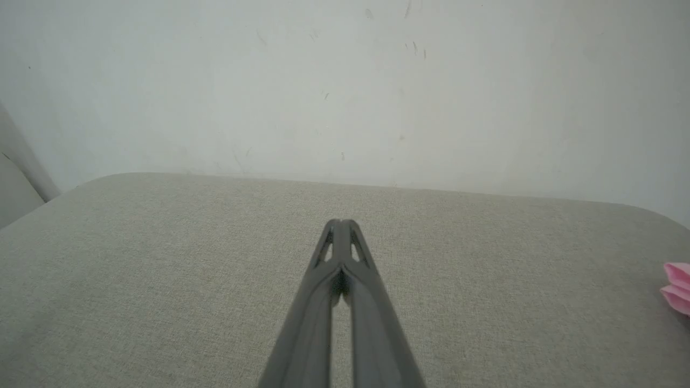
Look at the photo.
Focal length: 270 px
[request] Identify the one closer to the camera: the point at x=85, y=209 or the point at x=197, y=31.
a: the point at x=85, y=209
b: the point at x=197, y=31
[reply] a: the point at x=85, y=209
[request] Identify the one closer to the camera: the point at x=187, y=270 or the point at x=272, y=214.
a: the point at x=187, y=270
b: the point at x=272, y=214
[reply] a: the point at x=187, y=270
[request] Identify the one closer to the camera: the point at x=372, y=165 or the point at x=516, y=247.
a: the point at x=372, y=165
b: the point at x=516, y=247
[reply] b: the point at x=516, y=247
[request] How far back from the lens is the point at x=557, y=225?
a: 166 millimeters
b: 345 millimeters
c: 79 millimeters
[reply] b: 345 millimeters
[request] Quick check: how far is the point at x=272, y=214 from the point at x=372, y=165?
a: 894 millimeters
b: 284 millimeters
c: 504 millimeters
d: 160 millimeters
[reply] b: 284 millimeters
